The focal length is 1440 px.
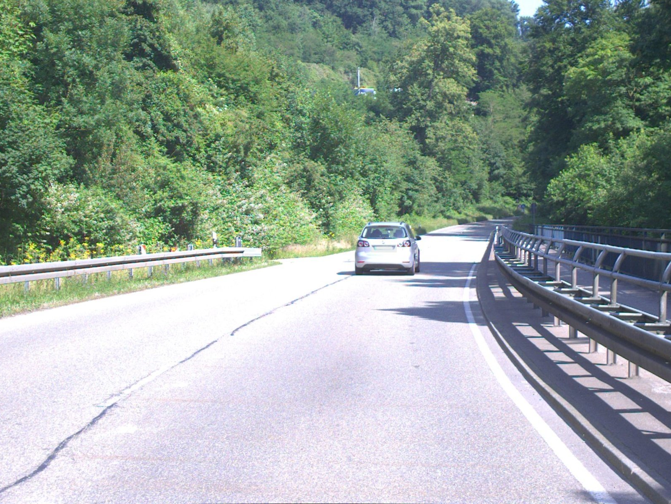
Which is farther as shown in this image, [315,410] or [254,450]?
[315,410]

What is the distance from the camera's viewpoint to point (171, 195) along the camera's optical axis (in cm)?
5449

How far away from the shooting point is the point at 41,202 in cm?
4295

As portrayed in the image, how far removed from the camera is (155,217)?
5401cm

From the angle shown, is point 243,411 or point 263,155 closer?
point 243,411

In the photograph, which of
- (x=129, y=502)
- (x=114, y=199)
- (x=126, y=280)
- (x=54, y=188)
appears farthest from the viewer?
(x=114, y=199)

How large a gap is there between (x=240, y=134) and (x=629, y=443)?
57578mm

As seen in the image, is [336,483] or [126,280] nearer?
[336,483]

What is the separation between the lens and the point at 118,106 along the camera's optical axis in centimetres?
5285

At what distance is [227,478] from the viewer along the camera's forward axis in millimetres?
8662

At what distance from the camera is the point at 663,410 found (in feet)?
36.2

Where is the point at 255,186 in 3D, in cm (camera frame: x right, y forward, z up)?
(-368, 6581, 297)

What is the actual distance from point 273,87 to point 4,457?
68.3 meters

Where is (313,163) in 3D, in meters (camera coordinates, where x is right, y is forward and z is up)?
(-1.20, 78.58, 4.83)

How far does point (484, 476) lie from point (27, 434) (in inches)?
131

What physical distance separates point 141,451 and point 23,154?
102 feet

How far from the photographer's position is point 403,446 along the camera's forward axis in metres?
10.0

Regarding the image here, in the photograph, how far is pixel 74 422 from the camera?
10.7 m

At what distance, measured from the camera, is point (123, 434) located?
10.2 m

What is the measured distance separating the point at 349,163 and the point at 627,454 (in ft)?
229

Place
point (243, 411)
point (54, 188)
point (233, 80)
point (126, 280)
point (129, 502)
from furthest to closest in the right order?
point (233, 80)
point (54, 188)
point (126, 280)
point (243, 411)
point (129, 502)

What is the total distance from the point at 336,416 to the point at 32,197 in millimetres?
31114

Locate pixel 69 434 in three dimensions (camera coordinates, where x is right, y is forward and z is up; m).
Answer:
(-1.87, 10.07, -1.27)
